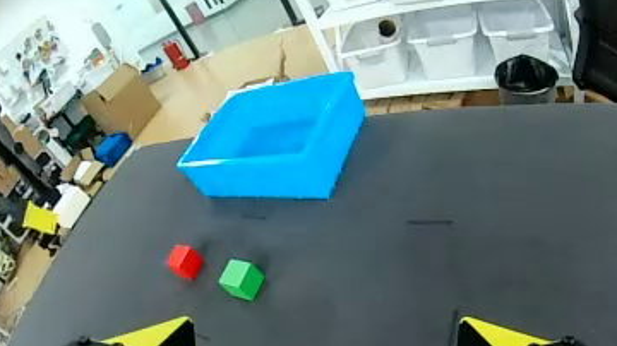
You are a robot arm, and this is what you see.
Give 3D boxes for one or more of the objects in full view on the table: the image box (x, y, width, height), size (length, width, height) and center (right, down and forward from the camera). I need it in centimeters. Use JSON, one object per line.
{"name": "green cube", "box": [219, 259, 45, 42], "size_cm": [3.5, 3.0, 2.7], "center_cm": [-6.9, 11.3, 36.1]}

